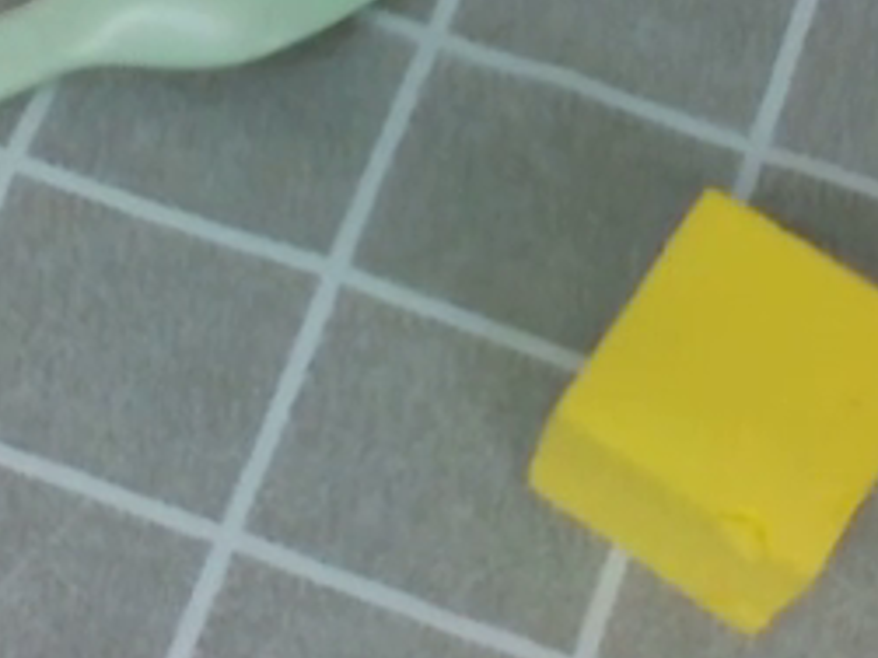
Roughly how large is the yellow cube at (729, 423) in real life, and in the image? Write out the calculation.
Actual size ≈ 4.6 cm
Endpoints: (641, 563), (831, 264)
Size in pixels = √((831 − 641)² + (563 − 264)²) = 354 px
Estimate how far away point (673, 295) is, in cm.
25.2
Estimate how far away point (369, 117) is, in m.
0.30
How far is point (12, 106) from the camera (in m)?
0.30
